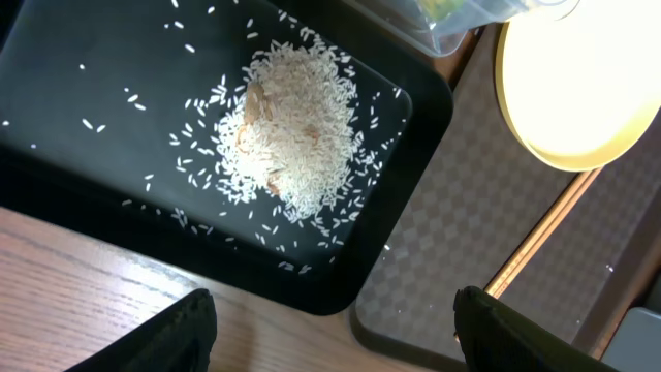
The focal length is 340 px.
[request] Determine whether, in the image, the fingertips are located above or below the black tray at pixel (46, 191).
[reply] Below
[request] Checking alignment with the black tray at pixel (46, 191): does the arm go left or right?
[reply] Left
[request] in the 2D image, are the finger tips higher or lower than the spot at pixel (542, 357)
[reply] Higher
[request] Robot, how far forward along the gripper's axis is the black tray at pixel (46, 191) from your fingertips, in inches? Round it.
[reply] 4 inches
